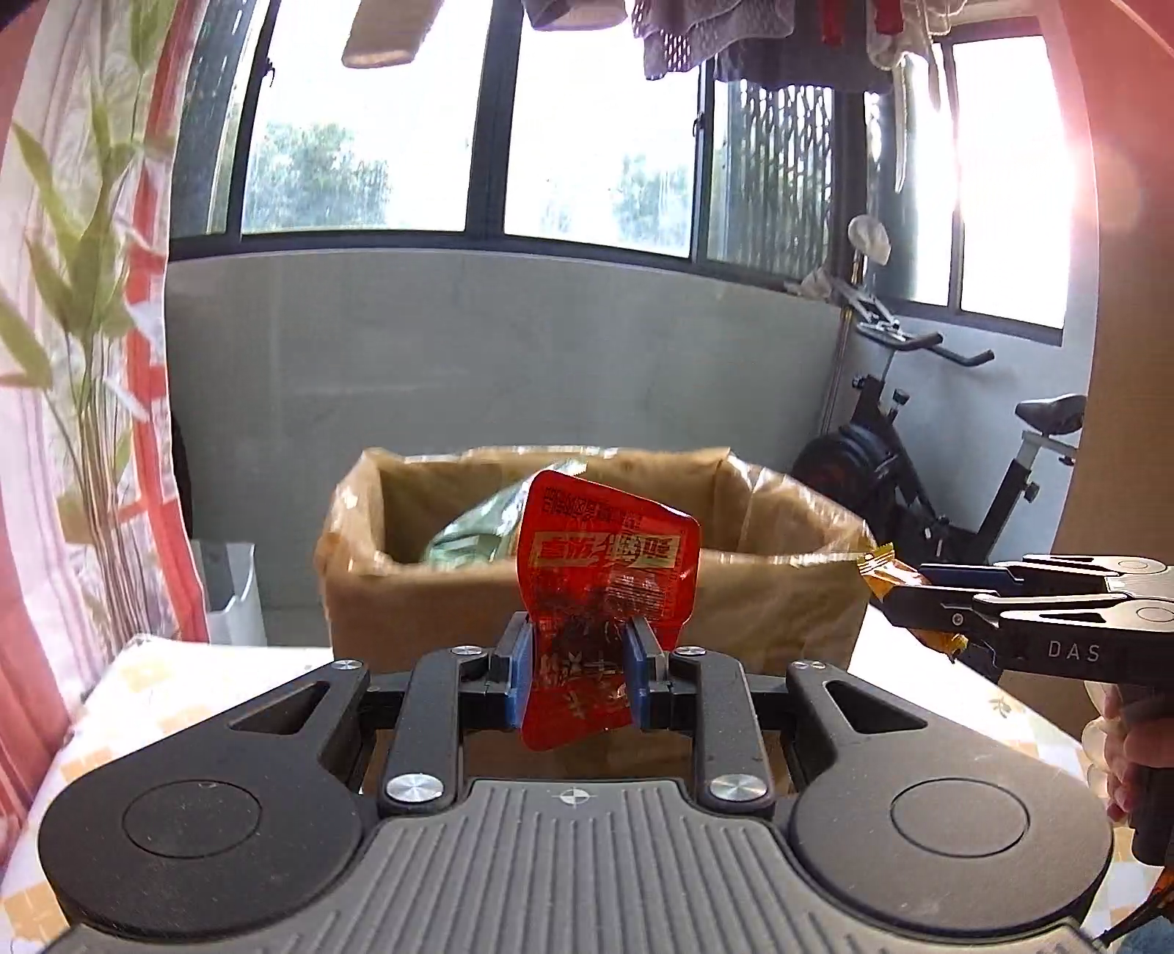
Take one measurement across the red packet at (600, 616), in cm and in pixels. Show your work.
Actual size ≈ 6.9 cm
Opposite edges: (588, 734), (615, 489)
Apparent size = √((615 - 588)² + (734 - 489)²) = 246 px
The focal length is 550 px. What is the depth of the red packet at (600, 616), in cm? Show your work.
Depth = focal length × actual size / apparent size = 550 × 6.9 / 246 = 15.4 cm
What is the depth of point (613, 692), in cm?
14.8
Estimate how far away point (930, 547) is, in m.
1.290
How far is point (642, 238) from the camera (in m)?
1.634
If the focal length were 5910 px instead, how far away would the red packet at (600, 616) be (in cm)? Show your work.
Depth = focal length × actual size / apparent size = 5910 × 6.9 / 246 = 165.8 cm
